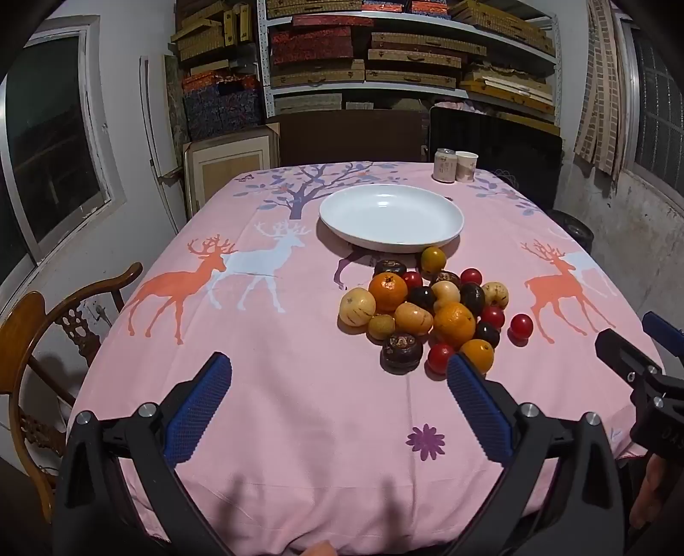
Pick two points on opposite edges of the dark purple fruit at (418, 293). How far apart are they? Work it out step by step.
True size ≈ 3.3 cm
Opposite edges: (409, 289), (435, 302)
Apparent size = √((435 - 409)² + (302 - 289)²) = 29 px
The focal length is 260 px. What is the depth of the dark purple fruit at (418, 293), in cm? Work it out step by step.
Distance from the camera = focal length × true size / apparent size = 260 × 3.3 / 29 = 29.6 cm
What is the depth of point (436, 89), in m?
1.15
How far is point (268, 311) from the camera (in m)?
0.31
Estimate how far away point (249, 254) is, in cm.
40.6
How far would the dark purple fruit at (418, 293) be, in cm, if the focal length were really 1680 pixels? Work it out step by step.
Distance from the camera = focal length × true size / apparent size = 1680 × 3.3 / 29 = 191.2 cm
